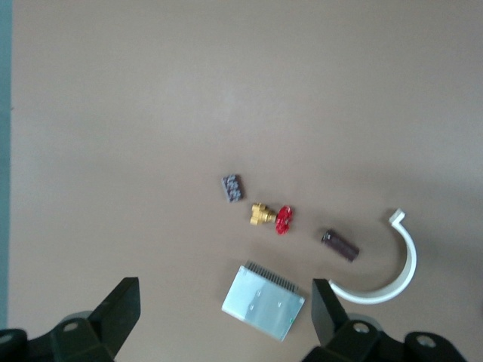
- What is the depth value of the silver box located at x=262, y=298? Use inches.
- 21.2 inches
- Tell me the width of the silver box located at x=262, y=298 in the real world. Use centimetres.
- 12.8 centimetres
